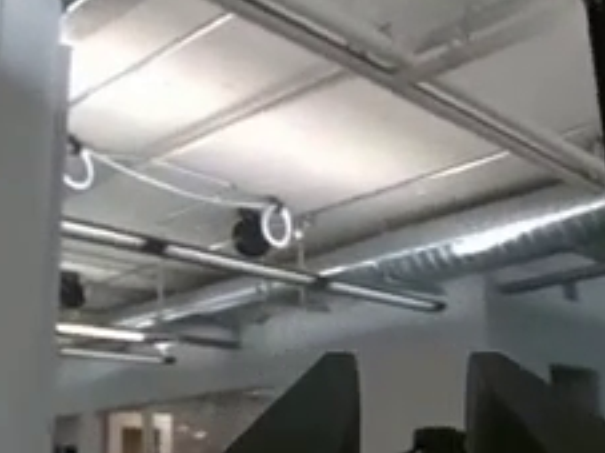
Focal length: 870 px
Pixel [86, 299] vs pixel [513, 195]: is the first one farther from the camera? Answer yes or no. Yes.
Pixel [46, 382] vs pixel [195, 334]: is the first one farther from the camera? Answer yes or no. No.
Pixel [497, 235] vs pixel [110, 318]: is the first one farther from the camera? Answer yes or no. No.
From this vantage point, how far off is pixel [270, 254] (metres)? No need to be exact. Reply in plain English. Pixel [270, 254] sits about 5.8 metres away.
Quick check: how far is pixel [86, 299] from pixel [497, 235] (metres)? No need to be exact. Reply in plain English. The distance is about 3.0 metres.
